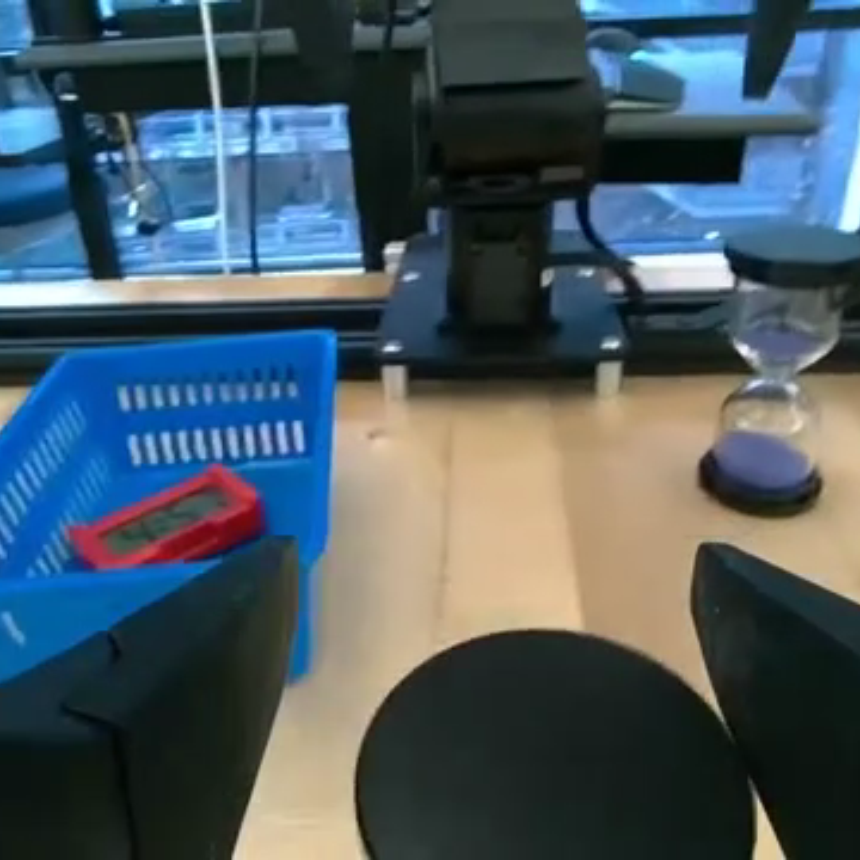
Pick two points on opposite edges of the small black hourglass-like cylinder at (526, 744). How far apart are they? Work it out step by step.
Actual size: about 4.5 cm
Endpoints: (361, 744), (734, 744)
Size in the image = 734 - 361 = 373 px
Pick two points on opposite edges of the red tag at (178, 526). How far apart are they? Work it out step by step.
Actual size: about 6.3 cm
Endpoints: (87, 566), (256, 493)
Size in the image = sqrt((256 - 87)^2 + (566 - 493)^2) = 184 px
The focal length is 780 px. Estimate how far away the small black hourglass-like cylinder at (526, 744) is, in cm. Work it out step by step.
Depth = focal length * actual size / size in the image = 780 * 4.5 / 373 = 9.4 cm
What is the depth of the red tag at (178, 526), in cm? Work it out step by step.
Depth = focal length * actual size / size in the image = 780 * 6.3 / 184 = 26.7 cm
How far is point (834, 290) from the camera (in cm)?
25.4
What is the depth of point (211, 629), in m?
0.07
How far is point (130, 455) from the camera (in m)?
0.33
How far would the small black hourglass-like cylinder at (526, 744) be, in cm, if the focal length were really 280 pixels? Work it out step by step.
Depth = focal length * actual size / size in the image = 280 * 4.5 / 373 = 3.4 cm
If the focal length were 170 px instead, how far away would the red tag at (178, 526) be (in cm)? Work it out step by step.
Depth = focal length * actual size / size in the image = 170 * 6.3 / 184 = 5.8 cm
